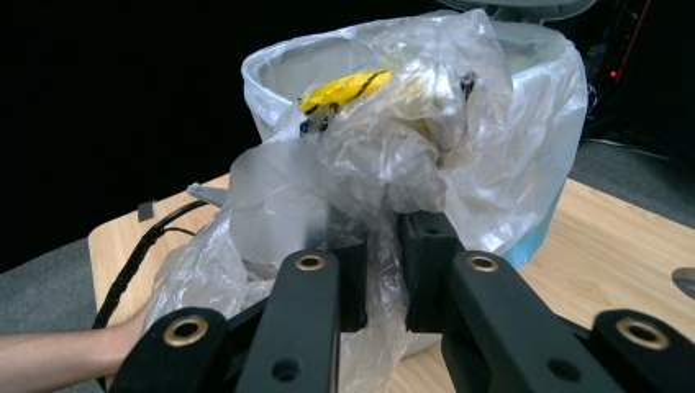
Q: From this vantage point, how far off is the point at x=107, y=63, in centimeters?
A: 102.5
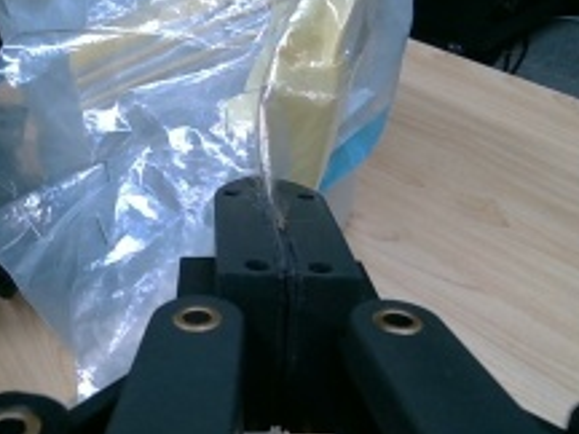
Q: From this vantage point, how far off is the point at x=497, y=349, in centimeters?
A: 36.0
